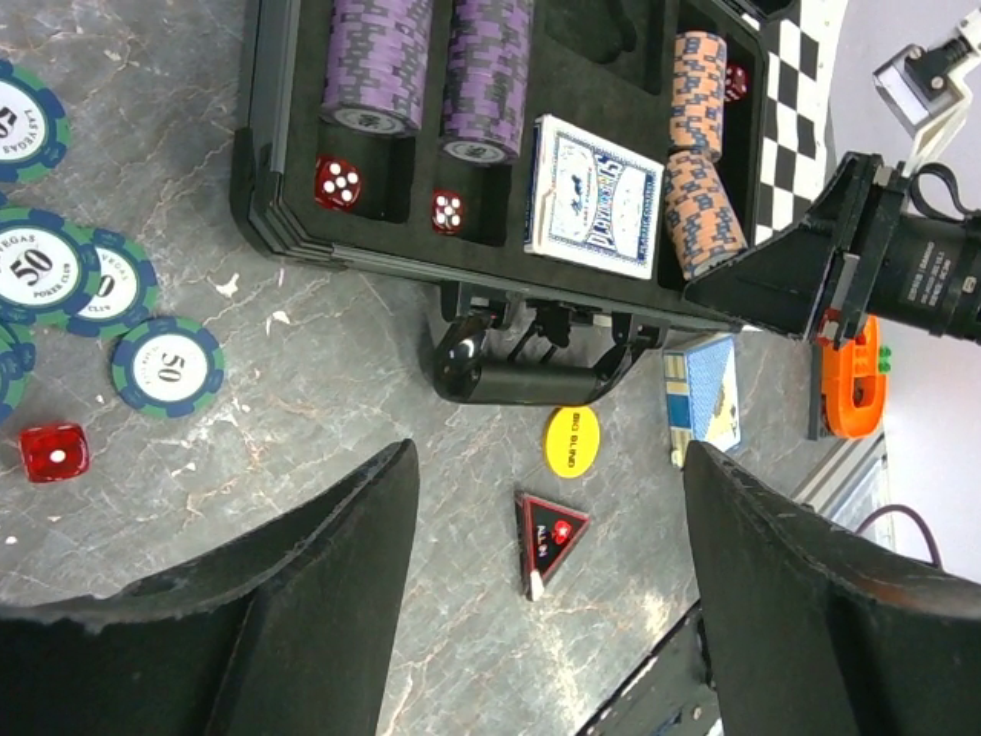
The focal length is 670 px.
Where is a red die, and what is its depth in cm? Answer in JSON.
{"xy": [54, 445], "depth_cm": 22.7}
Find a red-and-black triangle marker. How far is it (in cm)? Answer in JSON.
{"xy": [551, 525], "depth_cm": 40.8}
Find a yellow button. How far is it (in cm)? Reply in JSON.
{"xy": [574, 436], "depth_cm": 42.4}
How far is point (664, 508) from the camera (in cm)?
50.3
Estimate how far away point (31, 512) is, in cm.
23.5
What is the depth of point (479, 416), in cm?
37.3
